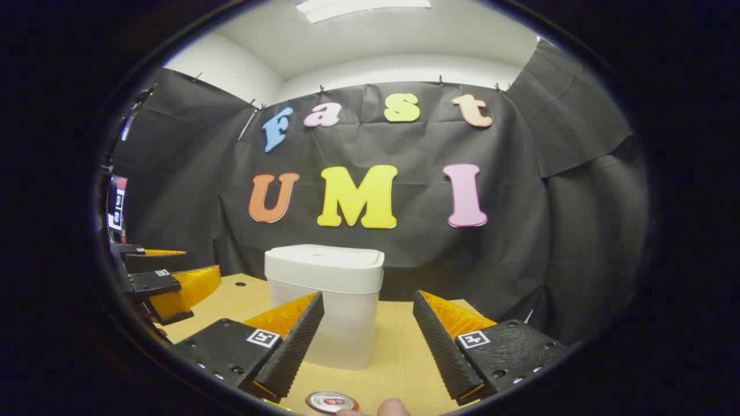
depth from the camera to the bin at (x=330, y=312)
around 25.0 centimetres
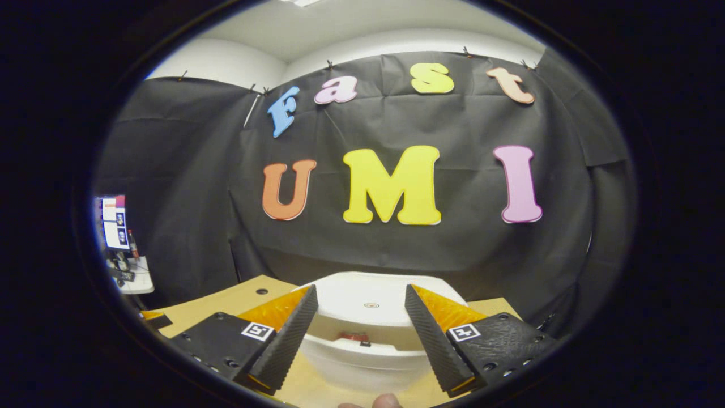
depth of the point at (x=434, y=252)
around 56.4 centimetres
